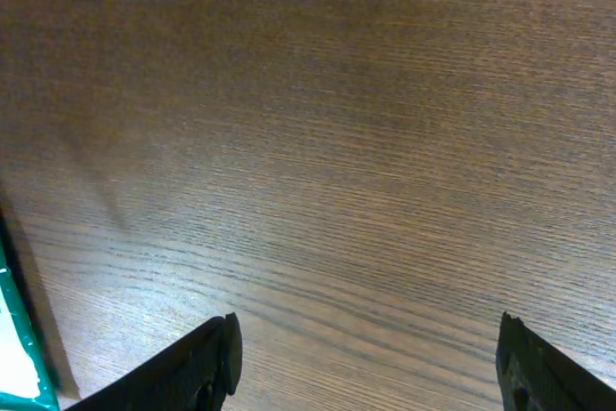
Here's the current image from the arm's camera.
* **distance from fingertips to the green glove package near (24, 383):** 28.8 cm
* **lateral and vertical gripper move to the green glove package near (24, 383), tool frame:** 22.8 cm left / 14.3 cm down
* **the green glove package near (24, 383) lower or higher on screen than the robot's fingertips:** lower
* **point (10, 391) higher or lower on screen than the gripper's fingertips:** lower
